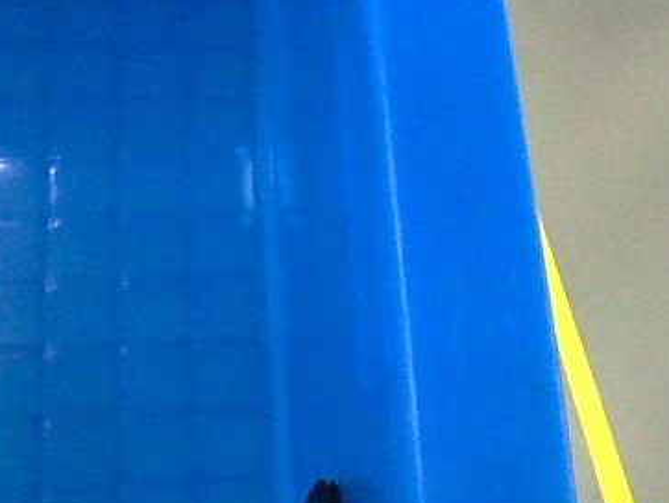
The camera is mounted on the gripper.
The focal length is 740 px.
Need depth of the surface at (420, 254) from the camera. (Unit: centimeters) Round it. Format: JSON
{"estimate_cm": 7}

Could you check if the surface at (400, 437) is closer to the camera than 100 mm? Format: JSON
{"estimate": true}

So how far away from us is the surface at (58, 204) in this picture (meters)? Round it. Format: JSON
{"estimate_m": 0.23}

